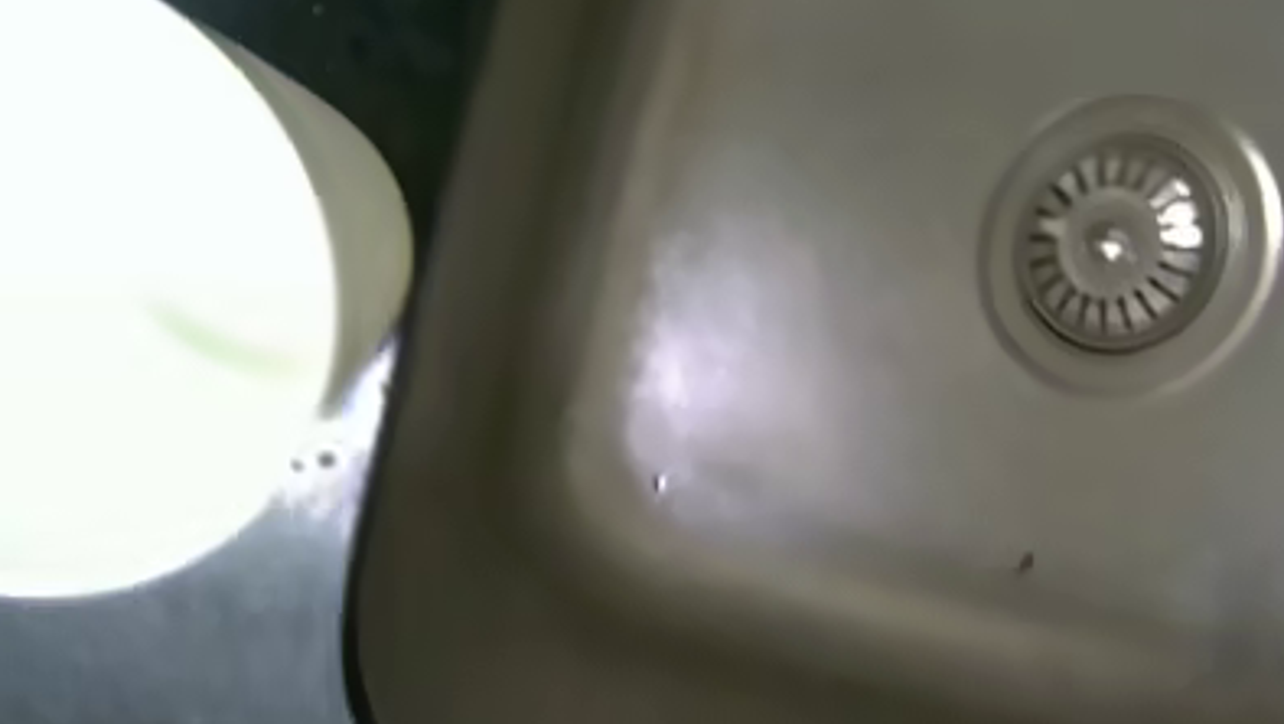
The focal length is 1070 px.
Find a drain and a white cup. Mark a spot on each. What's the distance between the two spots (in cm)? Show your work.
Drain: at (1132, 226), depth: about 41.0 cm
White cup: at (66, 229), depth: about 12.1 cm
Gap across the image: about 23.4 cm
Depth gap = 41.0 - 12.1 = 28.9 cm
Total distance = sqrt(gap across the image^2 + depth gap^2) = sqrt(23.4^2 + 28.9^2) = 37.2 cm
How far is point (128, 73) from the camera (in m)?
0.115
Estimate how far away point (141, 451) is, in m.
0.127
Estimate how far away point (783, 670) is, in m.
0.415
